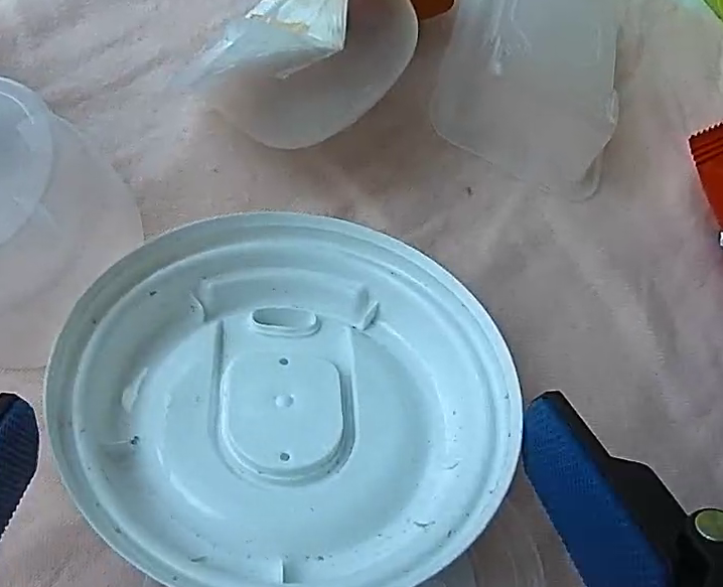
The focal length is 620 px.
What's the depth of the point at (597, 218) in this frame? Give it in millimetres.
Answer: ~183 millimetres
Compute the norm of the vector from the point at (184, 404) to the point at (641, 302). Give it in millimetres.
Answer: ~137 millimetres
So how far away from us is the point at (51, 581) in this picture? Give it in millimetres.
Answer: ~124 millimetres
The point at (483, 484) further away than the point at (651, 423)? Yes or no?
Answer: no
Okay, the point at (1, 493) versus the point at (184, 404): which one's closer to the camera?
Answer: the point at (1, 493)
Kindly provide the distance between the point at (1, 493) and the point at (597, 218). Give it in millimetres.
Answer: ~173 millimetres
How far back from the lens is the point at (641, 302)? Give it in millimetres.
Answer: ~179 millimetres
